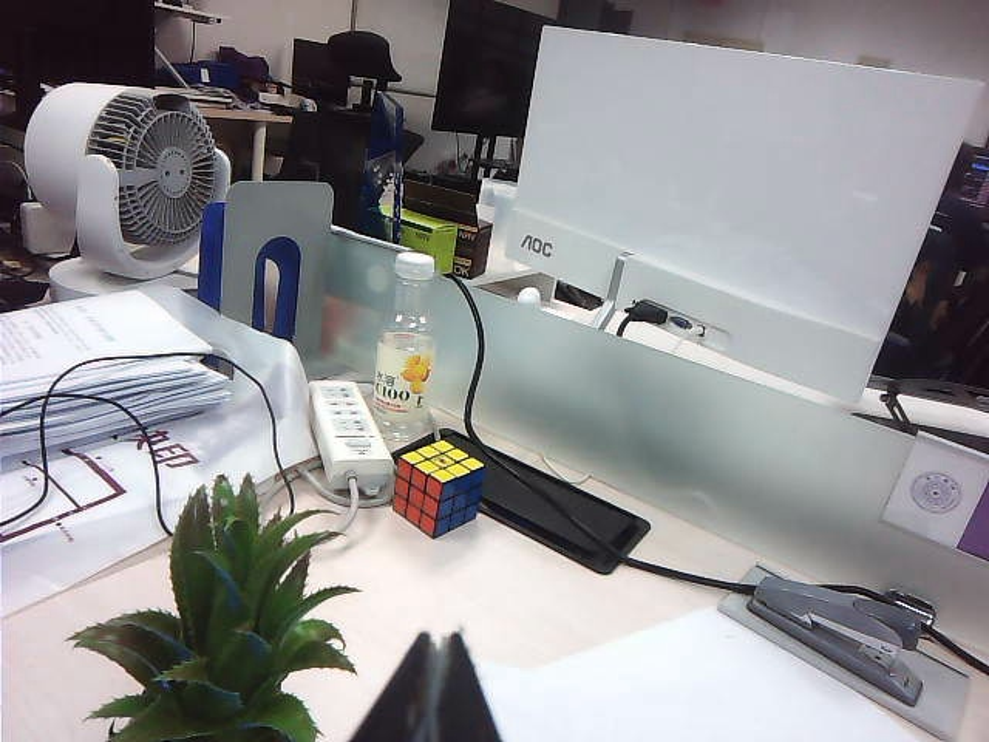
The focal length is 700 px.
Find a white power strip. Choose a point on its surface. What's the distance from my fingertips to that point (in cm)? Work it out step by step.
Where the fingertips would meet: pixel (438, 642), depth ≈ 9.6 cm
White power strip: pixel (348, 439), depth ≈ 67.1 cm
Ahead = object depth - fingertip depth = 67.1 - 9.6 = 57.5 cm
Right of the fingertips ≈ -13.9 cm
Down from the fingertips ≈ 3.1 cm
Straight-line distance = √(ahead² + right² + down²) = √(57.5² + (-13.9)² + 3.1²) = 59.2 cm
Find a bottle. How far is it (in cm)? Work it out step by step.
Position in the image: (404, 370)
Edge pixels: (400, 441), (408, 253)
Size in the image = √((408 - 400)² + (441 - 253)²) = 188 px
Actual size ≈ 20.4 cm
Distance from the camera = focal length × actual size / size in the image = 700 × 20.4 / 188 = 76.0 cm
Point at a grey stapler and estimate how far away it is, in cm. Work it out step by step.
Position in the image: (863, 634)
Edge pixels: (829, 657), (863, 598)
Size in the image = √((863 - 829)² + (657 - 598)²) = 68 px
Actual size ≈ 5.4 cm
Distance from the camera = focal length × actual size / size in the image = 700 × 5.4 / 68 = 55.6 cm
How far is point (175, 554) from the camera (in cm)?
25.5
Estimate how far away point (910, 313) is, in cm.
280.4
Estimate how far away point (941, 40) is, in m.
5.163
